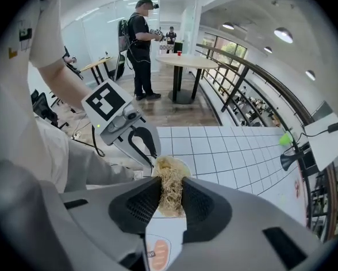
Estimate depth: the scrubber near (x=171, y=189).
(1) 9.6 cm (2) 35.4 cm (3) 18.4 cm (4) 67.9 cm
1
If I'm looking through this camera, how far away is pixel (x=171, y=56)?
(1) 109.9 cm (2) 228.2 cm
1
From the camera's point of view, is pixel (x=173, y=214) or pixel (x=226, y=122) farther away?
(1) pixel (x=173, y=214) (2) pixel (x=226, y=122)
2
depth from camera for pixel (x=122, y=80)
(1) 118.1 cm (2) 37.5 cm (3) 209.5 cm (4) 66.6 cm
3
